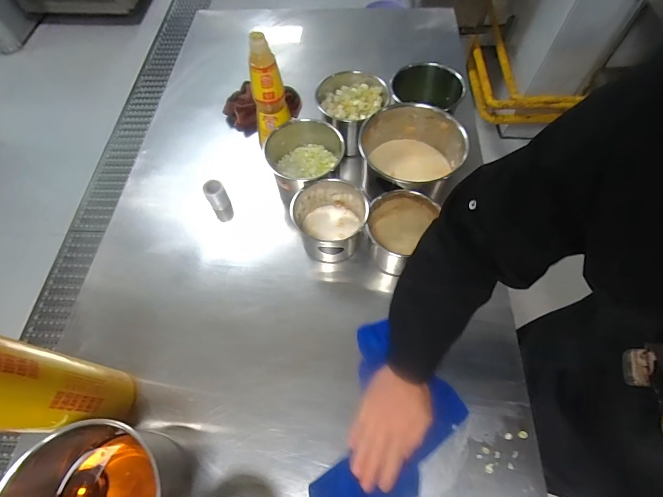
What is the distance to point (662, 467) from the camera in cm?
51.4

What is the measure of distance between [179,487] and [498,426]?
474 millimetres

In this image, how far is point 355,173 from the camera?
78.8 centimetres

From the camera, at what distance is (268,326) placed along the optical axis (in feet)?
2.019

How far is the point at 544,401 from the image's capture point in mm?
593

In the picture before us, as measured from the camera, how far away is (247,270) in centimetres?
66.5

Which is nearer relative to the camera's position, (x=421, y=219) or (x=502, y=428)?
(x=502, y=428)

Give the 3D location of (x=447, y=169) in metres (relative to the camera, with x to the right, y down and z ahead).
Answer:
(0.238, -0.162, 0.722)

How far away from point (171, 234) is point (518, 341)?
0.679m

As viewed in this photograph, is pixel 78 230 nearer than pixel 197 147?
No

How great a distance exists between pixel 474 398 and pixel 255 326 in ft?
1.238

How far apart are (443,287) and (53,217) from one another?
253.9cm

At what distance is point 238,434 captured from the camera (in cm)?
53.7

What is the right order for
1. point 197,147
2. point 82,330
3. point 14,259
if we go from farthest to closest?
point 14,259 → point 197,147 → point 82,330

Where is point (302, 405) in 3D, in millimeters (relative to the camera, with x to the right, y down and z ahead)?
(-46, 249, 555)

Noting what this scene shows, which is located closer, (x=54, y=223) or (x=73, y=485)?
(x=73, y=485)

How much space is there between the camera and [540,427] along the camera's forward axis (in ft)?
1.969

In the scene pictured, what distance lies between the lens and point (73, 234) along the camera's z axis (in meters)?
1.644

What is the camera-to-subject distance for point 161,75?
2.202 metres

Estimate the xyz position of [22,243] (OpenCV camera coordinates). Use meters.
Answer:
(-1.786, -0.029, 2.021)

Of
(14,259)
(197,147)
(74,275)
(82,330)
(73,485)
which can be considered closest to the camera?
(73,485)

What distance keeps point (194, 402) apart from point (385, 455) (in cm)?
31.0

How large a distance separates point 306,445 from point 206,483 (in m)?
0.149
